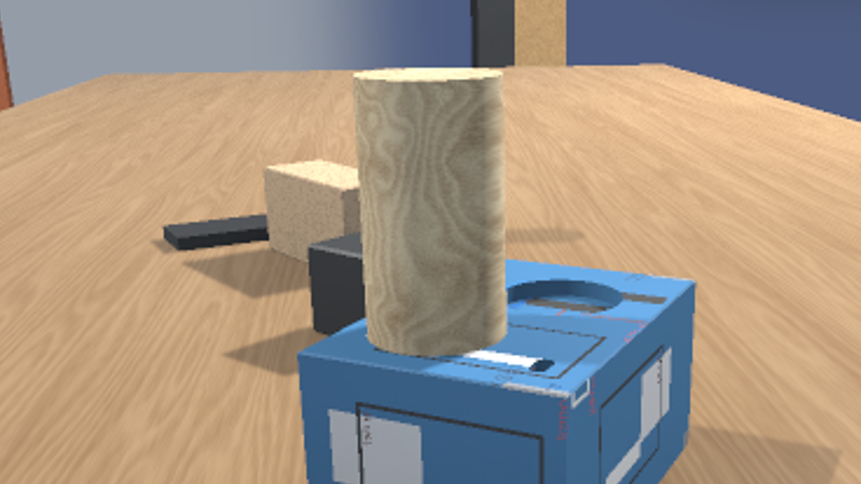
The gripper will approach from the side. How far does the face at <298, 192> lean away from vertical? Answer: approx. 1°
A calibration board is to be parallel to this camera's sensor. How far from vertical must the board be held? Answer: approx. 14°
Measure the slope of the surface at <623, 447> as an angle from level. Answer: approx. 90°
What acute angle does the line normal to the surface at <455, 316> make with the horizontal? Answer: approx. 0°
